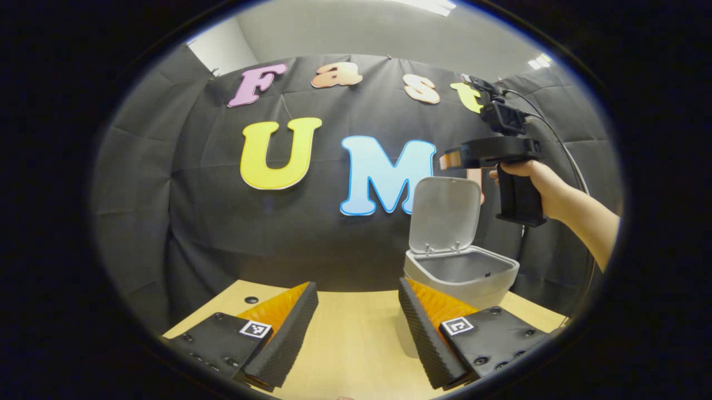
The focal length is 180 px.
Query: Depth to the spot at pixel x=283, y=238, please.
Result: Depth: 64.5 centimetres.
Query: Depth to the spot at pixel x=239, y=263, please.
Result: Depth: 62.7 centimetres.
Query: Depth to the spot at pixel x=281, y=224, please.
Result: Depth: 64.2 centimetres.
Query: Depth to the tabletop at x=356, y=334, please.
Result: Depth: 39.2 centimetres.
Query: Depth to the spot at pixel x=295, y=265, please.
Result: Depth: 65.5 centimetres.
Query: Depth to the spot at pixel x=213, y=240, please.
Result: Depth: 60.7 centimetres.
